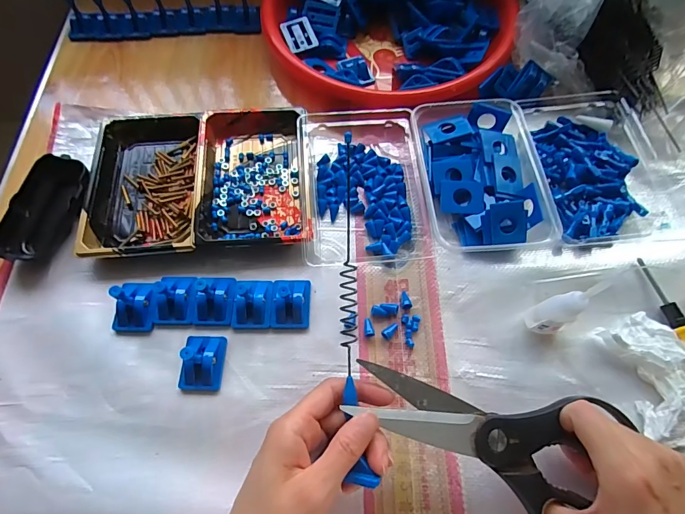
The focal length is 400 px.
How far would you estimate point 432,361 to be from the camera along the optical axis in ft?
1.11

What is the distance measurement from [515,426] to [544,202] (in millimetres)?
203

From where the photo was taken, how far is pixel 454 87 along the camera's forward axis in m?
0.44

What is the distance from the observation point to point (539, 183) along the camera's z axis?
0.38 metres

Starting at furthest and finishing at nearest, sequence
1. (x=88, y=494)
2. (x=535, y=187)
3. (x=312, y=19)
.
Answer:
(x=312, y=19), (x=535, y=187), (x=88, y=494)

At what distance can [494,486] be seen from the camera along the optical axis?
0.998 feet

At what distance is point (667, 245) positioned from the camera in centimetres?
38.5

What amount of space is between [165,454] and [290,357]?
120 millimetres

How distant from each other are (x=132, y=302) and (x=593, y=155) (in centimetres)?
46.9

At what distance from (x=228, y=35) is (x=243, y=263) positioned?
329mm

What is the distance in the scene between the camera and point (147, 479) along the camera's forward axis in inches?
11.96

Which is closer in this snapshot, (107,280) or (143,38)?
(107,280)

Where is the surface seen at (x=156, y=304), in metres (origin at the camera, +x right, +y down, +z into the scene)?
(-0.165, 0.043, 0.353)

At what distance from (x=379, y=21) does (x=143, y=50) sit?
30.3 centimetres

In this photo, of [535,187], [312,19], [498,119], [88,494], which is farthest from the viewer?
[312,19]

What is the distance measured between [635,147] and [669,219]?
80mm

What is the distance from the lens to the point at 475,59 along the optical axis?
0.47 meters

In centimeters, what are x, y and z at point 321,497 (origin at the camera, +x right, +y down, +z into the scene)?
(-1.1, 13.3, 22.0)

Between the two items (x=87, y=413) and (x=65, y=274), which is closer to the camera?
(x=87, y=413)

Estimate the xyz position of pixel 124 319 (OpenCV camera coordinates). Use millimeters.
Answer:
(-192, 55, 350)

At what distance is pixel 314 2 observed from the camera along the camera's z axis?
497 mm

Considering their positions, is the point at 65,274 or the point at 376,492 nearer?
the point at 376,492

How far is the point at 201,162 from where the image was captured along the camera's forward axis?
1.328 ft
